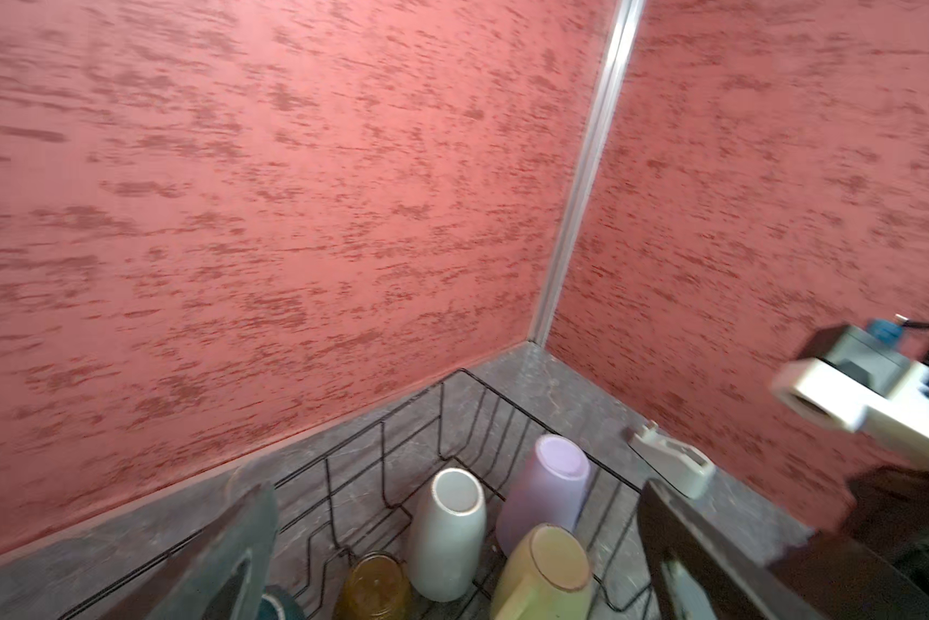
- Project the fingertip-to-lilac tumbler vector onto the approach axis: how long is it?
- Roughly 193 mm.
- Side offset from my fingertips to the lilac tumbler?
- Right 98 mm.
